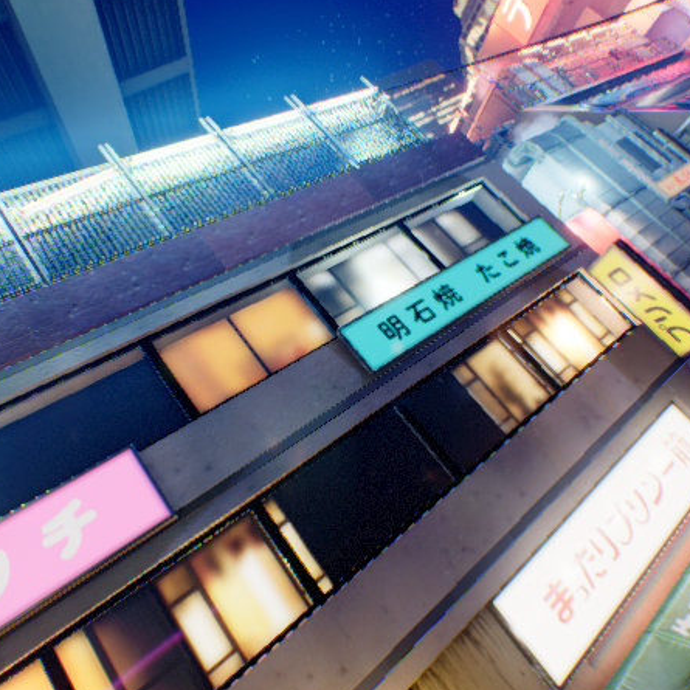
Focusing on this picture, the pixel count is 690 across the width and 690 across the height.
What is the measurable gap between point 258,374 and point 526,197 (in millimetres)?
7439

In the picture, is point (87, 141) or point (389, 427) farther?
point (87, 141)

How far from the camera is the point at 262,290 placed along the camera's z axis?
891 cm

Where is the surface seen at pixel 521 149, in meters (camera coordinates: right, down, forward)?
(5.47, -6.03, 15.35)

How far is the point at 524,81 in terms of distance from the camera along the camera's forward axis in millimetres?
25240

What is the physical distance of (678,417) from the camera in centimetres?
913

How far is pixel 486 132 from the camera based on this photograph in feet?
90.0

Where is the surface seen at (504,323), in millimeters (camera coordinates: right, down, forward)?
(3042, -408, 9409)

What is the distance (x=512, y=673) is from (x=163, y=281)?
763 cm

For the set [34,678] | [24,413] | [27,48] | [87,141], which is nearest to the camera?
[34,678]

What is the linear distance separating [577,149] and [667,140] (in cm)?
318

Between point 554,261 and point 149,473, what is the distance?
28.6 ft

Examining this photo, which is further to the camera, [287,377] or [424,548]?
[287,377]

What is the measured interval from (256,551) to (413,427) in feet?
9.73

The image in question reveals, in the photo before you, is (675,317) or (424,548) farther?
(675,317)

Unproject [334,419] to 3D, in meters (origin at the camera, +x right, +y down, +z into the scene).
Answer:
(-0.16, 1.13, 7.53)

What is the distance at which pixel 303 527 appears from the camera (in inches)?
286

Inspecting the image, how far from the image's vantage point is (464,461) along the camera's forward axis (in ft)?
27.4

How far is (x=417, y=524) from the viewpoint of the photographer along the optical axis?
22.9 ft

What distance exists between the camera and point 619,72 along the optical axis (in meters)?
29.3

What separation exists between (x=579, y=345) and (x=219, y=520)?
7.82 metres

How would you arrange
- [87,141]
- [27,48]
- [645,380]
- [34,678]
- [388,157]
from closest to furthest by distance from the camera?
[34,678] → [645,380] → [388,157] → [27,48] → [87,141]

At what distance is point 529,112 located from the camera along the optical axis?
22.4 m
